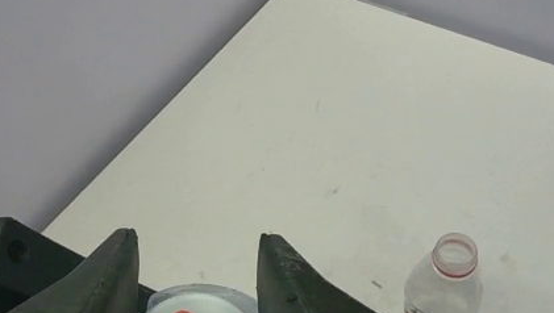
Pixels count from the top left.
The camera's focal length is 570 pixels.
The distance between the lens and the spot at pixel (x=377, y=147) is 0.708 m.
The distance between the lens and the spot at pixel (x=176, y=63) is 0.816 m.
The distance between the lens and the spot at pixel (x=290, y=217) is 0.674 m.
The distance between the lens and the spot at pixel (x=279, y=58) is 0.826 m.
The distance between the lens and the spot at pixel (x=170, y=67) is 0.810 m.
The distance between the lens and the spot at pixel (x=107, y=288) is 0.098 m.
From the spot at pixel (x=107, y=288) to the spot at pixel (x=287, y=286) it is 0.032 m.
